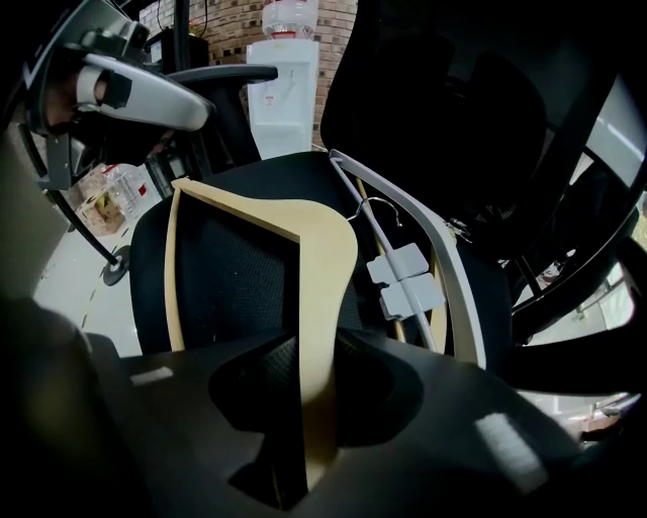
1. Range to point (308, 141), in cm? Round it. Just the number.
63
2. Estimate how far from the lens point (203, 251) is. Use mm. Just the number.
131
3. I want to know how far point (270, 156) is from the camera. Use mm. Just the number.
663
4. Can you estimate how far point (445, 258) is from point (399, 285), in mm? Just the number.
82
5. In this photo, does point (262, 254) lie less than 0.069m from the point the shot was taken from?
No
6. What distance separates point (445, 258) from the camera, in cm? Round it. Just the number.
14
